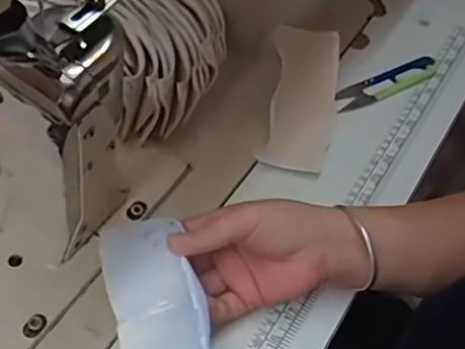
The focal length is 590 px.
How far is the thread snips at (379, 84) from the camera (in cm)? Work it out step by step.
Edges: (337, 102), (436, 61)
Real span ~ 10.5 cm
Span in pixels = sqrt((436 - 337)**2 + (102 - 61)**2) = 107 px
Depth = focal length * real span / span in pixels = 590 * 10.5 / 107 = 57.9 cm
